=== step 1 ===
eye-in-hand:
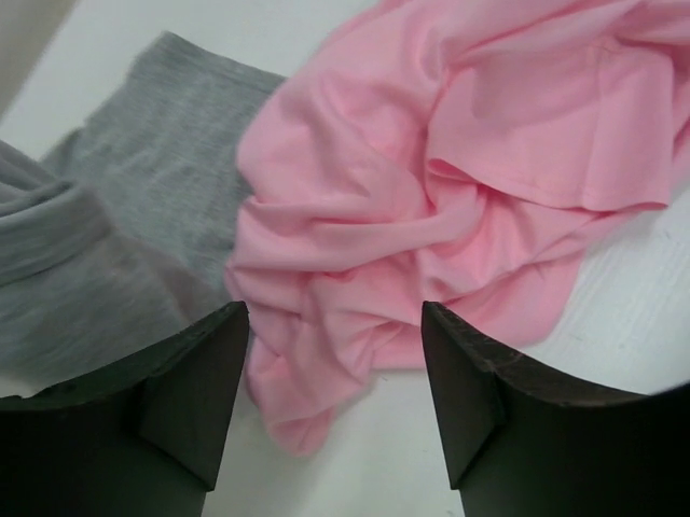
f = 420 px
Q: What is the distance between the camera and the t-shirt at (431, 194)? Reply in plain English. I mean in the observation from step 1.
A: The t-shirt at (431, 194) sits 279mm from the camera.
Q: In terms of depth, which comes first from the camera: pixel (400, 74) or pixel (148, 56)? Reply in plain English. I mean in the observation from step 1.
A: From the camera's viewpoint, the closer of pixel (400, 74) and pixel (148, 56) is pixel (400, 74).
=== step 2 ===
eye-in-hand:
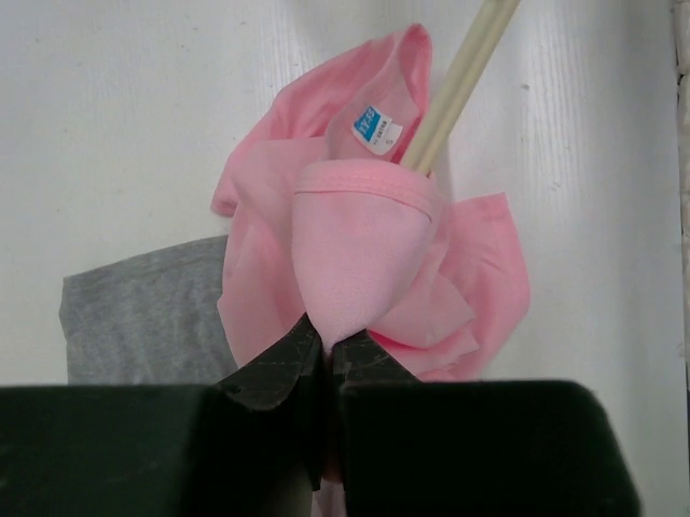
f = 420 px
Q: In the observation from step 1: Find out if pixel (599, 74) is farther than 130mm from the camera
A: Yes.
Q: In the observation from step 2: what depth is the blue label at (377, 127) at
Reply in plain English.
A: Measured from the camera, the blue label at (377, 127) is 256mm away.
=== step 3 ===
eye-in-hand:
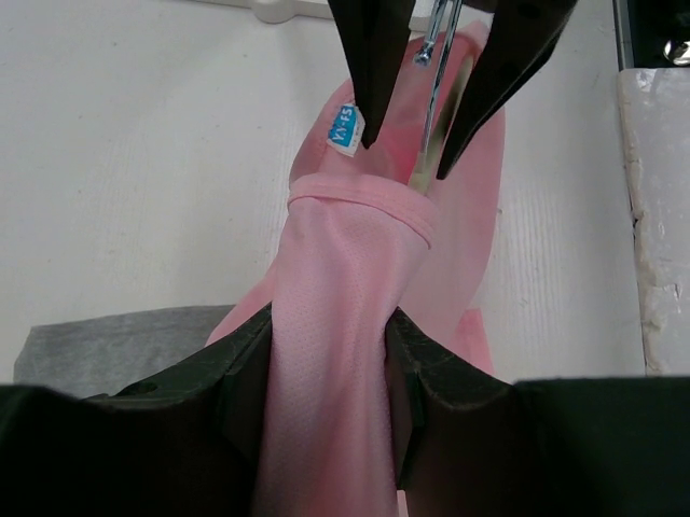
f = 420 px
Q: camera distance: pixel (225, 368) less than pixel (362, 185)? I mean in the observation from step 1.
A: Yes.
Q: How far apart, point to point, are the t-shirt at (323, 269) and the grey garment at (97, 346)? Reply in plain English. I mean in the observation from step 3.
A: Measured point to point, the t-shirt at (323, 269) and the grey garment at (97, 346) are 354mm apart.
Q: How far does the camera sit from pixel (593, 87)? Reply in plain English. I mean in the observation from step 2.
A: The camera sees pixel (593, 87) at a depth of 339mm.
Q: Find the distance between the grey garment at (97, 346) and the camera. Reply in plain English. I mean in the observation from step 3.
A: The scene depth at the grey garment at (97, 346) is 392mm.
